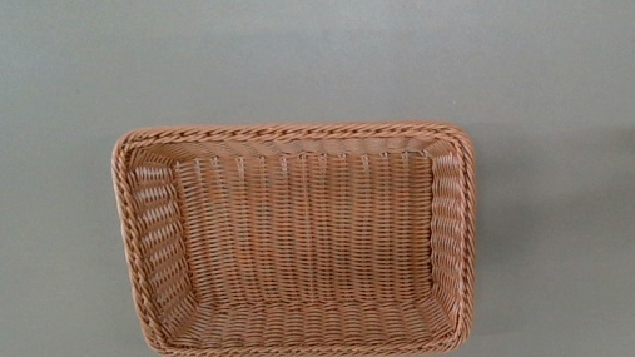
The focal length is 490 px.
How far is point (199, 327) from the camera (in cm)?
53.3
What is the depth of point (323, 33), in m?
0.484
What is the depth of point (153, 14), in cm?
47.6
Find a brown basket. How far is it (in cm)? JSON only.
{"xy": [320, 241], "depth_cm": 53.4}
